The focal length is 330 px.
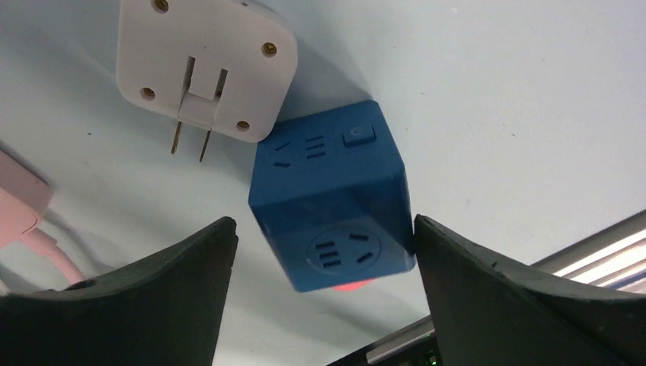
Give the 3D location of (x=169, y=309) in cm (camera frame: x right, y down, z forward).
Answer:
(-4.1, 3.3, 8.5)

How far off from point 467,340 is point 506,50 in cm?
12.6

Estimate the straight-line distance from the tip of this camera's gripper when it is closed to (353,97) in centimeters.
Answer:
6.1

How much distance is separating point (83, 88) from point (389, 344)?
321mm

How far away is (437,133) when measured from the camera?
0.174m

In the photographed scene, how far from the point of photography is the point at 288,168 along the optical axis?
0.130m

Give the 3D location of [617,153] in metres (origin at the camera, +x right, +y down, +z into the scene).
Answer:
(0.173, -0.018, 0.192)

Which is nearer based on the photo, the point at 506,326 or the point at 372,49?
the point at 506,326

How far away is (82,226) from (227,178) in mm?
99

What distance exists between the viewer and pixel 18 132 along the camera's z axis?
0.158 metres

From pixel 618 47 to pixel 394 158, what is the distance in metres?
0.128

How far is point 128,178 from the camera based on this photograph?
0.179 meters

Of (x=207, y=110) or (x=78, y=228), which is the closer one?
(x=207, y=110)

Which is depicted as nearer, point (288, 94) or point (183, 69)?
point (183, 69)

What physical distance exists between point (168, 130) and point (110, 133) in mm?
29

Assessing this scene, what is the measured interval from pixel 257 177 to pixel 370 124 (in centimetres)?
5.2

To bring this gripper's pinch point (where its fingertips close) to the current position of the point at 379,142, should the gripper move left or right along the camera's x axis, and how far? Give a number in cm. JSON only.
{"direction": "right", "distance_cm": 2.2}

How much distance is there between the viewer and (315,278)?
14.1cm

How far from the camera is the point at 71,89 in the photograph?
146 mm

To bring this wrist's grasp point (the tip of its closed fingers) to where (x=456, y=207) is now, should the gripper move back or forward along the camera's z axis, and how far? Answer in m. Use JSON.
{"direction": "forward", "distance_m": 0.061}

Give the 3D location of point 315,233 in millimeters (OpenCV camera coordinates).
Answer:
(-4, 19, 126)

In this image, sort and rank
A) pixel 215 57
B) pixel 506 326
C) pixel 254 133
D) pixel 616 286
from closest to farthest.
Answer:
pixel 506 326 → pixel 215 57 → pixel 254 133 → pixel 616 286

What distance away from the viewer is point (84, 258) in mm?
217

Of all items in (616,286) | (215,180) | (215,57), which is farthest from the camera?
(616,286)

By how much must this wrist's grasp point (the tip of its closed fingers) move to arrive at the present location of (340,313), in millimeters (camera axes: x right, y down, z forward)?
(13, 95, 135)

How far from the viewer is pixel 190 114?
0.141m

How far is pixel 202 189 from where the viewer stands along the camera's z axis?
7.38 inches
